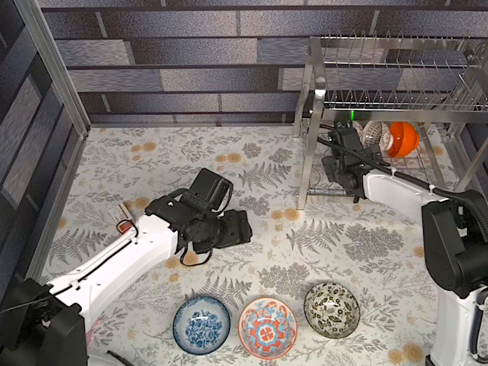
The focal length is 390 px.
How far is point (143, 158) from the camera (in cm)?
115.7
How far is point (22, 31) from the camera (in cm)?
95.9
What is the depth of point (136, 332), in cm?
84.5
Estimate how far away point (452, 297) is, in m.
0.57
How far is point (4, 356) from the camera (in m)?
0.45
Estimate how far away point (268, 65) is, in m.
1.10
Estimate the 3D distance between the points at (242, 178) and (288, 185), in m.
0.13
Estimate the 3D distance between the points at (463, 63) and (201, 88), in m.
0.70
